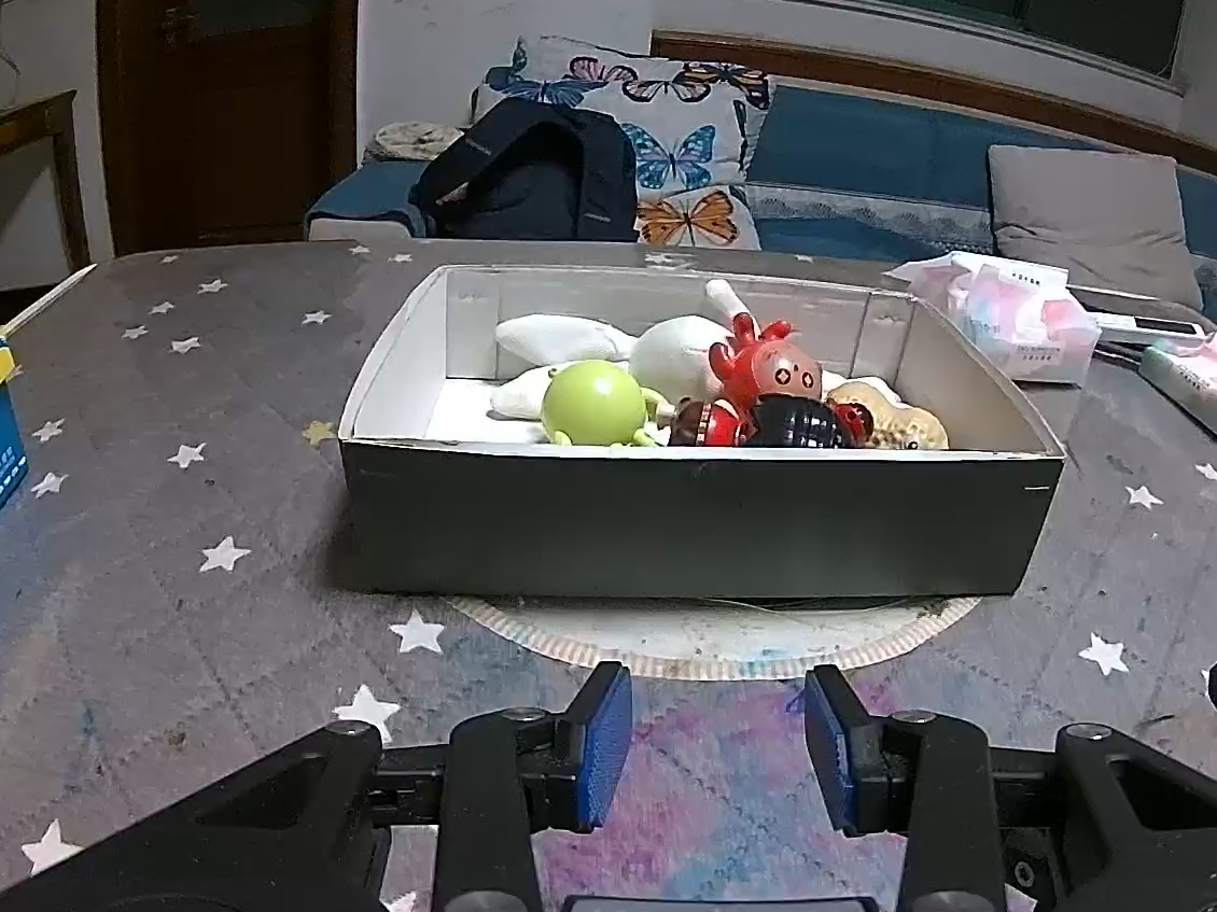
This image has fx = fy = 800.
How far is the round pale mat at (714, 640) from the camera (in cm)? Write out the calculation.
Real size ≈ 16.9 cm
Opposite edges: (504, 640), (933, 640)
Size in the image = 933 - 504 = 429 px
Distance from the camera = focal length · real size / size in the image = 800 · 16.9 / 429 = 31.5 cm
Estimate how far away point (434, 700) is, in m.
0.259
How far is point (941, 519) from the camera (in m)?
0.309
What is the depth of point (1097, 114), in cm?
226.7
